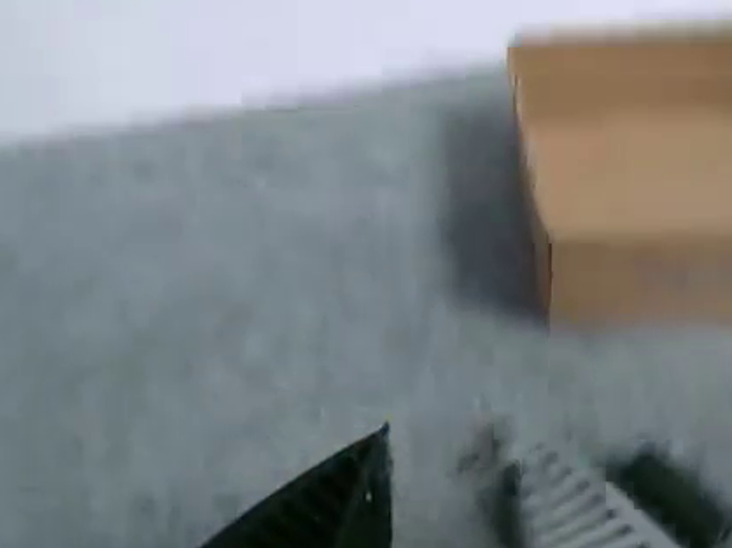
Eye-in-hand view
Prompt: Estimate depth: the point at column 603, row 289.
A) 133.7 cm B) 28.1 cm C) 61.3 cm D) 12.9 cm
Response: B) 28.1 cm

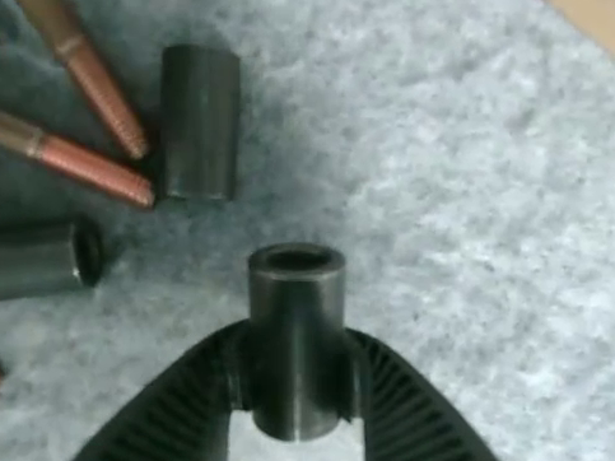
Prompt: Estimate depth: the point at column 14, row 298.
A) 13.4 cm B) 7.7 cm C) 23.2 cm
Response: A) 13.4 cm

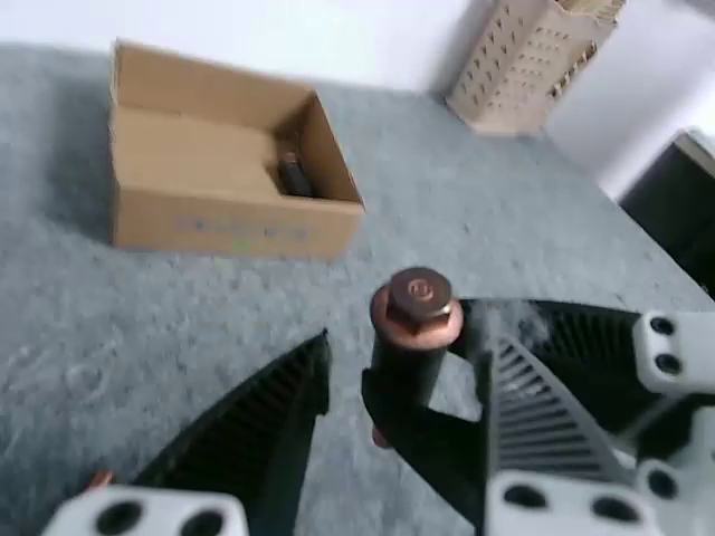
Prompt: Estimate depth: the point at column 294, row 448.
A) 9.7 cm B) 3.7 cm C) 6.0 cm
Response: A) 9.7 cm

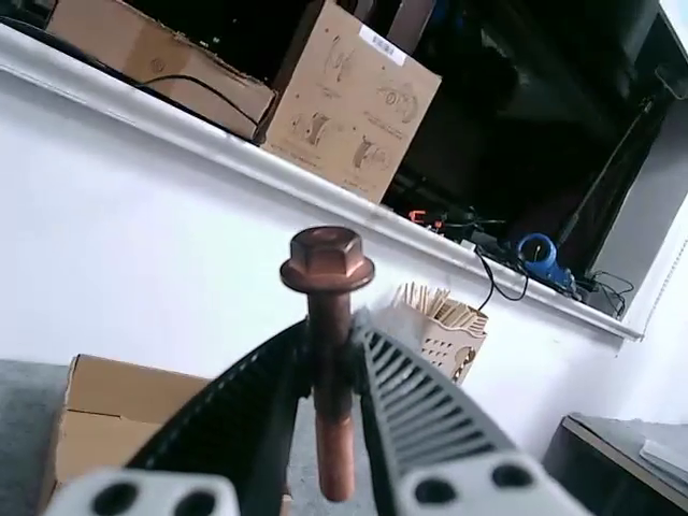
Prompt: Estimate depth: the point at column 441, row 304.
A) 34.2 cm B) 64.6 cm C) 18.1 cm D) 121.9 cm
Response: B) 64.6 cm

